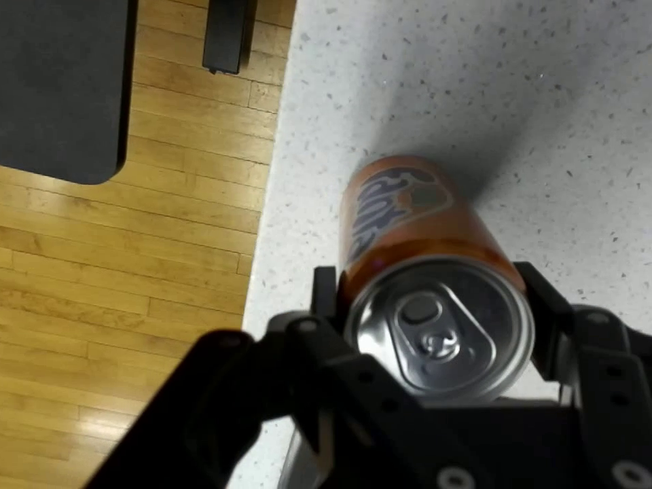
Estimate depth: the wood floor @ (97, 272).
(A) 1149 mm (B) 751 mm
A
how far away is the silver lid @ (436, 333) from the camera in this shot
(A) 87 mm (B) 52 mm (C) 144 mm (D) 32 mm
C
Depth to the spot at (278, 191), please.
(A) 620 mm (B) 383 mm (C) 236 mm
C
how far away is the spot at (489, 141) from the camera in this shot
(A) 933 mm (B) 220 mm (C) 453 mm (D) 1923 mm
B
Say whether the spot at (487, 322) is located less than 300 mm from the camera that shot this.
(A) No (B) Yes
B
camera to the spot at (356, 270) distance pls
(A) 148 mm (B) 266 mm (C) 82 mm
A
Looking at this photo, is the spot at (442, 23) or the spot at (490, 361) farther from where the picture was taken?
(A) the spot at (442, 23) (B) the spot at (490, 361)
A
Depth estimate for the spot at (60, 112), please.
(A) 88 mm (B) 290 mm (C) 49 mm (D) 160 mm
B
